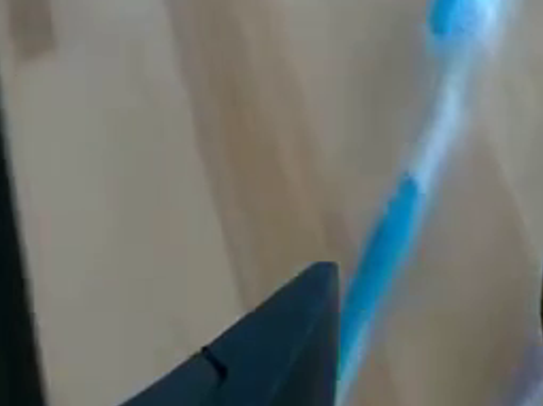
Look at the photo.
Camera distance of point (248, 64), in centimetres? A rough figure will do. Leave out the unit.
20
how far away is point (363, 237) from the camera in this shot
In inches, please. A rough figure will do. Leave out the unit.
7
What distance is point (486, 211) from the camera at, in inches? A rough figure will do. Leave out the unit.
7
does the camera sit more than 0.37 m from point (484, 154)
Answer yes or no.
no
